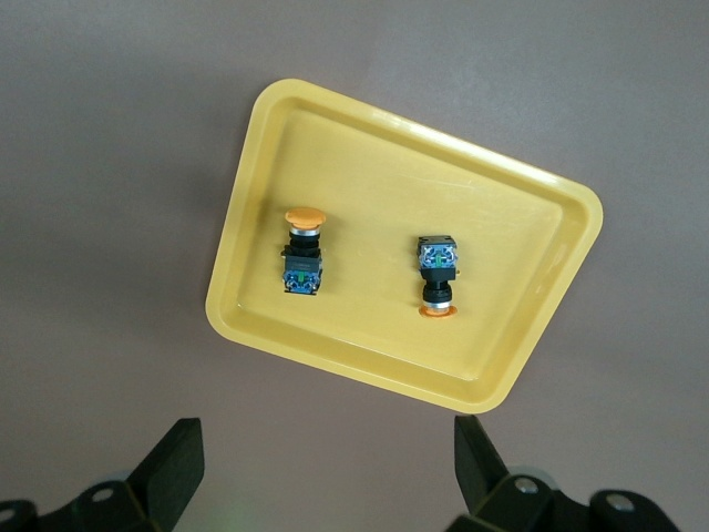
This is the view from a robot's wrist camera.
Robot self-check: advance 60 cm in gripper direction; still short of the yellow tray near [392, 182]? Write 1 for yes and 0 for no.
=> 0
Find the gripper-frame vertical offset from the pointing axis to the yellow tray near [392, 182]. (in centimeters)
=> up by 11.2 cm
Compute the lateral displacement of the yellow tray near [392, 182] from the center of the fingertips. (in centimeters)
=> right by 4.7 cm
